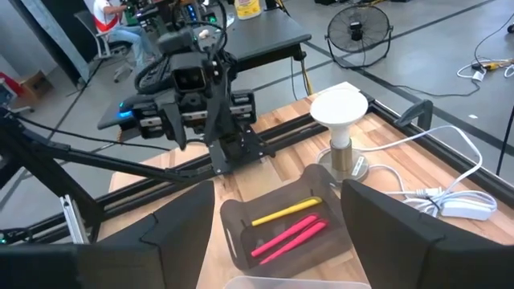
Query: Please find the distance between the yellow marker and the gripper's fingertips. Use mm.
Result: 406
